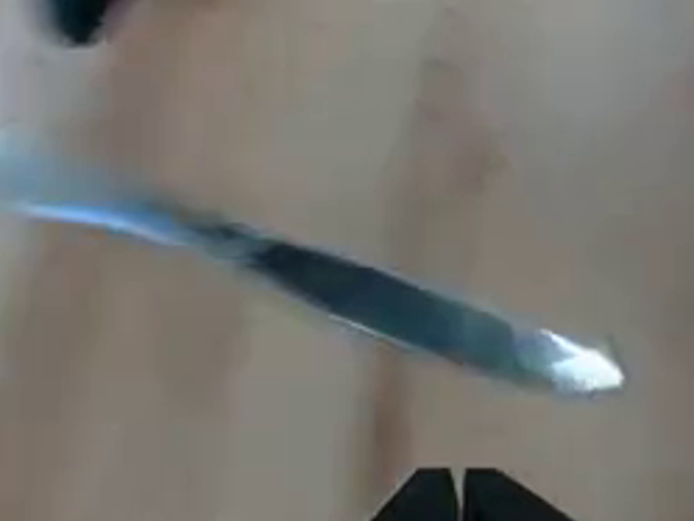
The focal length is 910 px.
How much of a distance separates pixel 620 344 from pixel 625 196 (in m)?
0.050

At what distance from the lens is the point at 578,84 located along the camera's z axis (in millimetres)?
292

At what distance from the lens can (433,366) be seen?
0.783ft

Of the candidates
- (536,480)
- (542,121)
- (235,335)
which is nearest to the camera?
(536,480)

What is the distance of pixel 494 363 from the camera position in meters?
0.237

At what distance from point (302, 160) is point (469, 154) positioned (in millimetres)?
52

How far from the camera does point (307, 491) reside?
0.728ft

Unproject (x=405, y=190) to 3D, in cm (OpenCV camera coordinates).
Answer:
(1.8, -2.0, 27.5)

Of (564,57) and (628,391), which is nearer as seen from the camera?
(628,391)

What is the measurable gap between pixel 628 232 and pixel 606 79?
0.202 feet

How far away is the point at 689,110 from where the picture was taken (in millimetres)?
281

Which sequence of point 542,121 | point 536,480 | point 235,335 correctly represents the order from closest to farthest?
point 536,480 < point 235,335 < point 542,121

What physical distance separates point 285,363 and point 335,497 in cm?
4.2

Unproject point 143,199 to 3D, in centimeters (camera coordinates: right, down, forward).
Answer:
(-6.2, -1.8, 28.5)

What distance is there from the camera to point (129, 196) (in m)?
0.286

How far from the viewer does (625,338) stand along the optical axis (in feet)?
0.776

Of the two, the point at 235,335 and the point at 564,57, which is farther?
the point at 564,57

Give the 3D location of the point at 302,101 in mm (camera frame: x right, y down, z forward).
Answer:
(-14, -51, 301)

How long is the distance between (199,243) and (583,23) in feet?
0.486

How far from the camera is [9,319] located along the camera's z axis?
264 millimetres

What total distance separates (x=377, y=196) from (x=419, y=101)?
0.040 metres

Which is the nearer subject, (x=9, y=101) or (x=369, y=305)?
(x=369, y=305)

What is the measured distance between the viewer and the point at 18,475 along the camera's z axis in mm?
234
